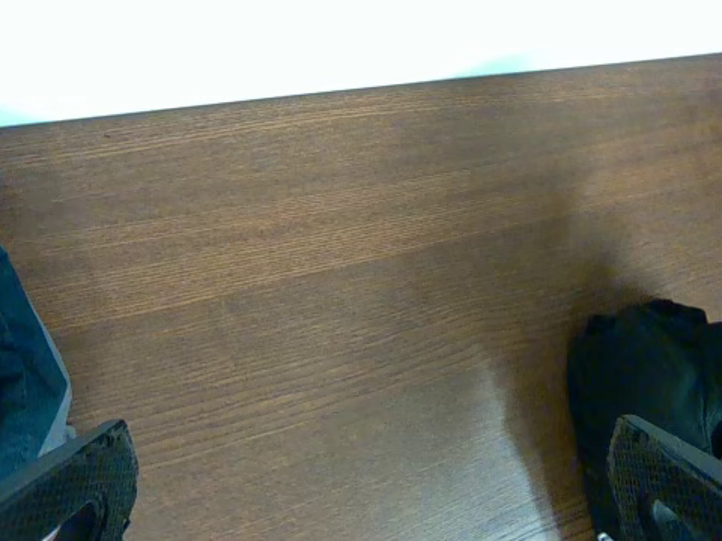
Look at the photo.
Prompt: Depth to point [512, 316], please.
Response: 0.417 meters

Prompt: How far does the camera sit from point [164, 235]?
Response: 0.356 meters

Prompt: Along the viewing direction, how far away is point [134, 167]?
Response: 0.360 meters

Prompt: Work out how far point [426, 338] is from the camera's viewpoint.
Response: 0.392 meters

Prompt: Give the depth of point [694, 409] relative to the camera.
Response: 0.342 meters

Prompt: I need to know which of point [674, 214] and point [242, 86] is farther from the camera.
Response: Point [674, 214]

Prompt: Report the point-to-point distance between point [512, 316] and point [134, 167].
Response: 0.322 meters

